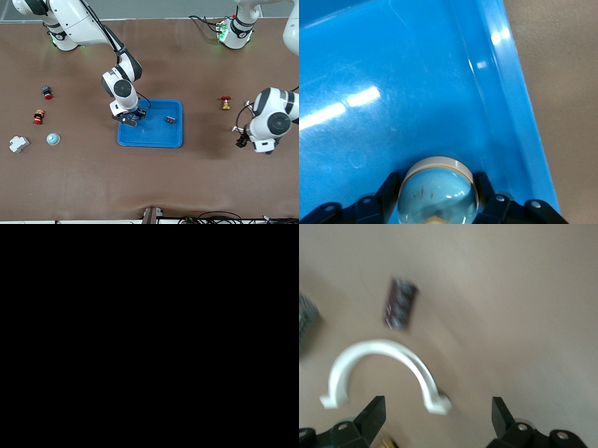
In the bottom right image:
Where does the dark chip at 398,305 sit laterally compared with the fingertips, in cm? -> About 5.4 centimetres to the left.
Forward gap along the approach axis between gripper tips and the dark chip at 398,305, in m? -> 0.072 metres in the pointing direction.
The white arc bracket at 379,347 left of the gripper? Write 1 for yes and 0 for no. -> 1
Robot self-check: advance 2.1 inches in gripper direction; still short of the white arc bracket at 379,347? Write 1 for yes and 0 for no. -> 1
